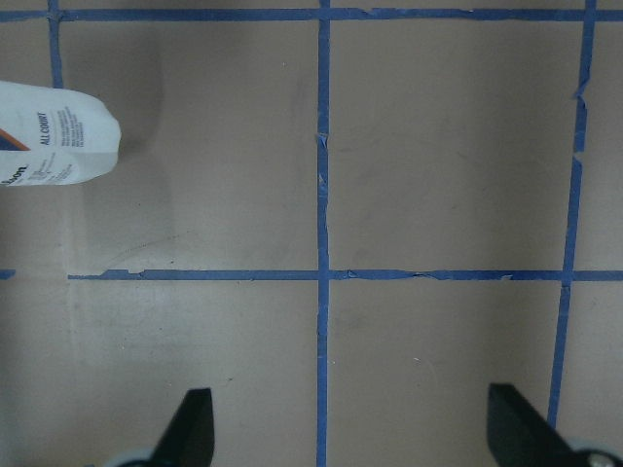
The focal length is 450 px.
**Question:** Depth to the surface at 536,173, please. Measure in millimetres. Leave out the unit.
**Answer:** 422

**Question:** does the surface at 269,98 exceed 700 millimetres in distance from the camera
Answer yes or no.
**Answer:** No.

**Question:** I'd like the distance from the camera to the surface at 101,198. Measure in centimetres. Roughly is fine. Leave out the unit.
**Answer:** 43

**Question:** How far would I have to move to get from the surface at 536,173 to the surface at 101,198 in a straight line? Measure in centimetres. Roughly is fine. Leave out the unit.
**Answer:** 41

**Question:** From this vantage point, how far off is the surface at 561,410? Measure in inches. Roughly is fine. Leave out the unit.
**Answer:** 18

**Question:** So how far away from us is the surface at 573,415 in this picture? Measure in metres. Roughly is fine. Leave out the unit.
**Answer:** 0.46

